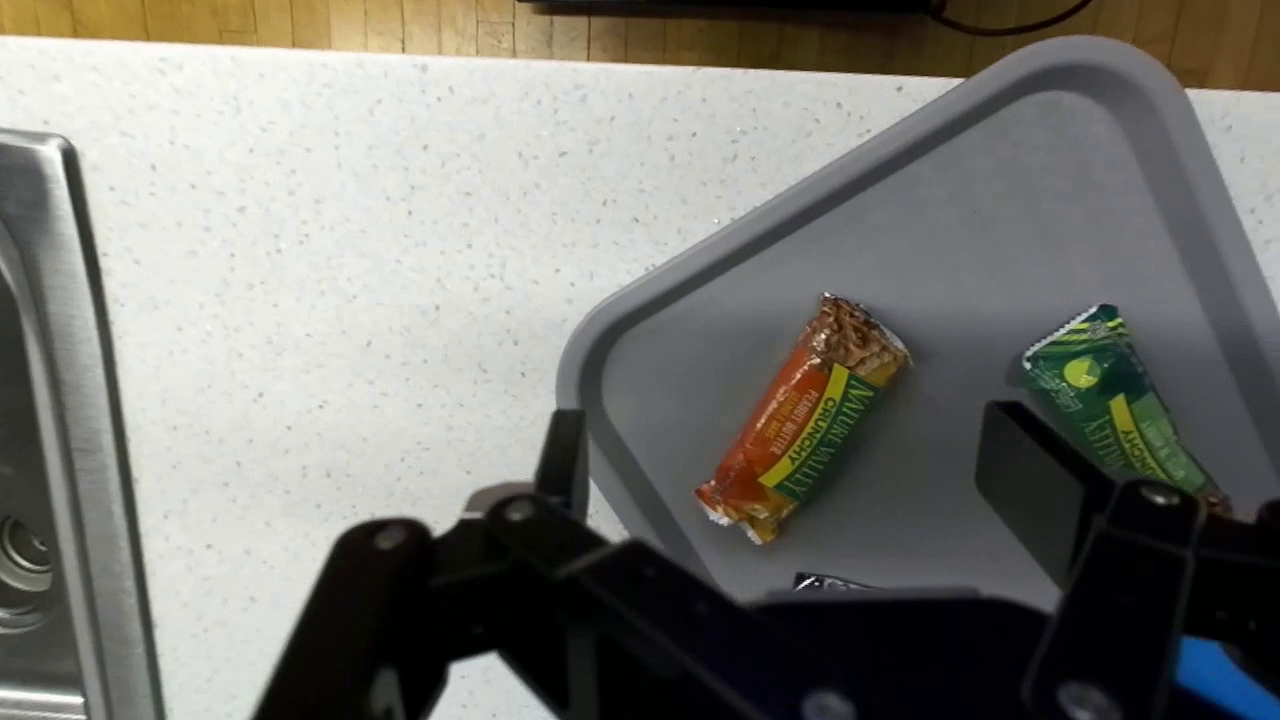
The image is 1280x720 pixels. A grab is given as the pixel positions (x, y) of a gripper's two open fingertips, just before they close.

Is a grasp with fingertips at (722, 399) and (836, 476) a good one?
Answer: Yes

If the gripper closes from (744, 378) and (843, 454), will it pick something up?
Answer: Yes

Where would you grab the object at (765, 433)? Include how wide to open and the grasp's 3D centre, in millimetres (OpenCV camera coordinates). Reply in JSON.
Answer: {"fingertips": [[739, 387], [846, 448]], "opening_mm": 61, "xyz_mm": [71, 32, 354]}

